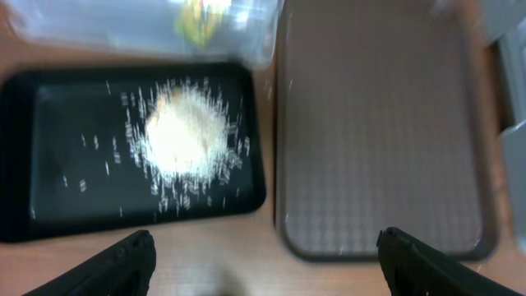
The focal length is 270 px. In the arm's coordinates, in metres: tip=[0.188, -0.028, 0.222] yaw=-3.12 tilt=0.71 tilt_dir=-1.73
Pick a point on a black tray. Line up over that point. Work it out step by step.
Black tray: pixel (61, 104)
Where the gripper would land: (234, 222)
Error right in the image ≈ -0.213 m
Error up in the image ≈ 0.136 m
Image right, in the arm's axes = (cos(yaw), sin(yaw)) = (cos(-3.12), sin(-3.12)) = (-1.000, -0.022)
Image up, in the arm's axes = (-sin(yaw), cos(yaw)) = (0.022, -1.000)
Move = error right × image right + error up × image up = -0.213 × (-1.000, -0.022) + 0.136 × (0.022, -1.000) = (0.216, -0.131) m
Target = tip + move = (0.188, -0.028) + (0.216, -0.131) = (0.404, -0.159) m
Distance to move = √(0.216² + (-0.131)²) = 0.253 m
Lined up to begin with (within 0.02 m)? 0.253 ≥ 0.02, so no
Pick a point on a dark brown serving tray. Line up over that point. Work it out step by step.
Dark brown serving tray: pixel (382, 167)
Where the gripper would land: (234, 222)
Error right in the image ≈ 0.194 m
Error up in the image ≈ 0.073 m
Image right, in the arm's axes = (cos(yaw), sin(yaw)) = (cos(-3.12), sin(-3.12)) = (-1.000, -0.022)
Image up, in the arm's axes = (-sin(yaw), cos(yaw)) = (0.022, -1.000)
Move = error right × image right + error up × image up = 0.194 × (-1.000, -0.022) + 0.073 × (0.022, -1.000) = (-0.192, -0.077) m
Target = tip + move = (0.188, -0.028) + (-0.192, -0.077) = (-0.004, -0.105) m
Distance to move = √((-0.192)² + (-0.077)²) = 0.207 m
Lined up to begin with (within 0.02 m)? 0.207 ≥ 0.02, so no
